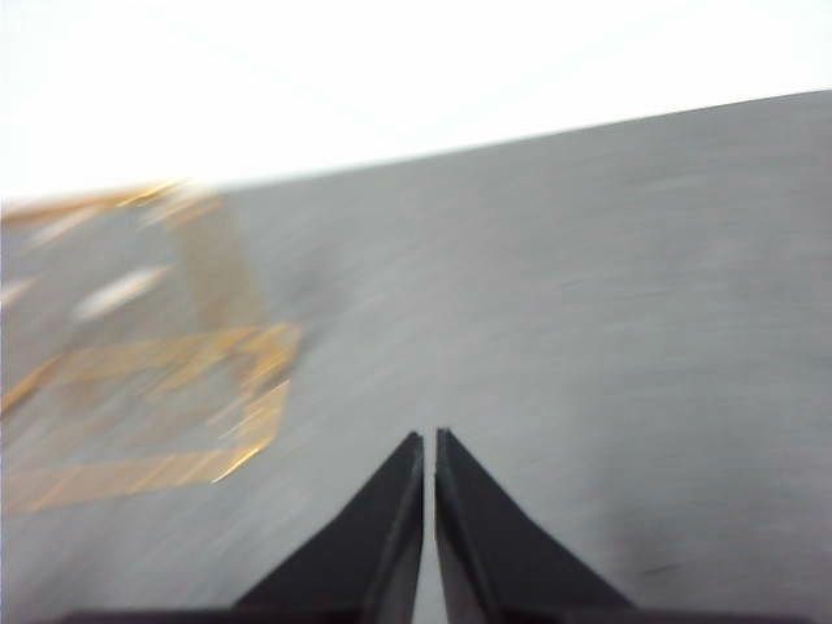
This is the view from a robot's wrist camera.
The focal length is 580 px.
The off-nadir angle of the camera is 50°.
